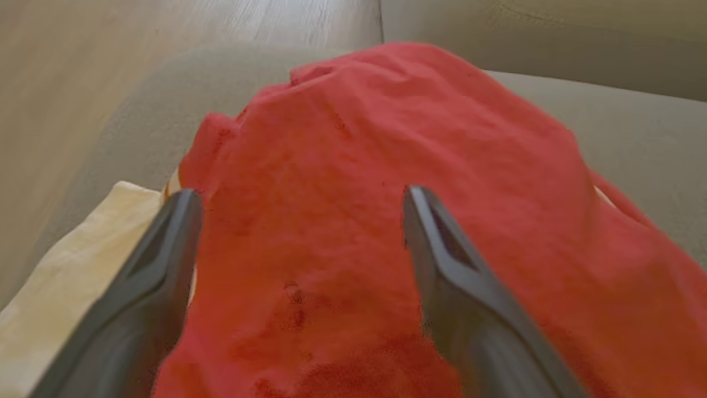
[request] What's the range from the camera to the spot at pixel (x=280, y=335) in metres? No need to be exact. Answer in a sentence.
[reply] Its depth is about 0.19 m.
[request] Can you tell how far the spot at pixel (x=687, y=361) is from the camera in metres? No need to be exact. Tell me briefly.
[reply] Maybe 0.18 m.
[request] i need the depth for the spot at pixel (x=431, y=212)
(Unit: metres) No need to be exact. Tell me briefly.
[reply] Roughly 0.10 m from the viewpoint.
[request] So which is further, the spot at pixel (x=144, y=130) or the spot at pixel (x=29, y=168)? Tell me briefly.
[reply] the spot at pixel (x=29, y=168)
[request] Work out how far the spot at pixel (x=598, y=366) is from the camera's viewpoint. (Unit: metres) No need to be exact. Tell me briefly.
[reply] Roughly 0.17 m from the viewpoint.
